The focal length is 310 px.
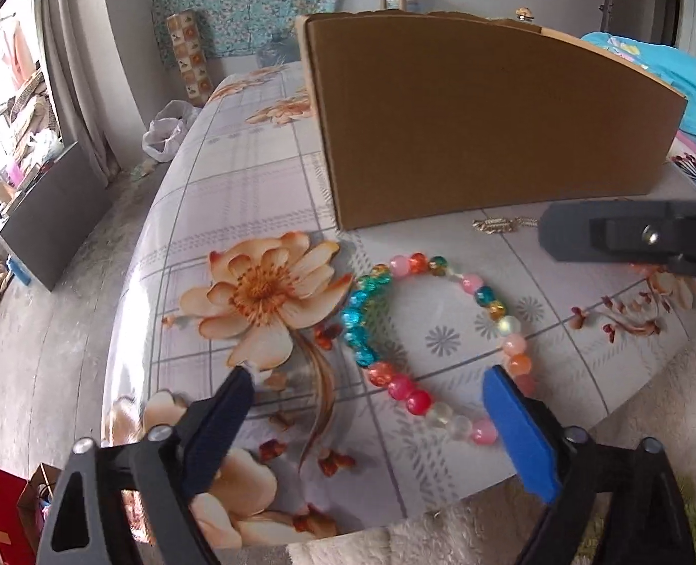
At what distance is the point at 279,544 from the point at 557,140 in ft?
0.765

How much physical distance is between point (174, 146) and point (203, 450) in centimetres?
165.5

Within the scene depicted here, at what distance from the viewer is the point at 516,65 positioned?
9.5 cm

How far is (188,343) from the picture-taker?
0.133m

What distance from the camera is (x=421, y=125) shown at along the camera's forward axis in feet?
0.390

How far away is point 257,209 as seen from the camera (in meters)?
0.194

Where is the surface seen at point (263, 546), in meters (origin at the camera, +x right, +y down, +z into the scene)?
(-0.033, 0.097, 0.079)

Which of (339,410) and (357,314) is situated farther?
(357,314)

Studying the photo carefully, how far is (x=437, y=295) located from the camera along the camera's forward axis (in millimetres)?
141

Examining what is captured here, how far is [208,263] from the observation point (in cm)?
16.5

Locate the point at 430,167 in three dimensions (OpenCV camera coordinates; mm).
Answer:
(39, -56, 139)

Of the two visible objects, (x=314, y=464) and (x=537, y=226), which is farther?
(x=537, y=226)

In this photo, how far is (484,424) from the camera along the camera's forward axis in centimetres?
10.2

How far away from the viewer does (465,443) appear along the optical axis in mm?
98

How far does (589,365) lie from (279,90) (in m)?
0.474

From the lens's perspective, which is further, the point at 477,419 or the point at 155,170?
the point at 155,170

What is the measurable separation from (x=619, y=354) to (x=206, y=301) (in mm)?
215
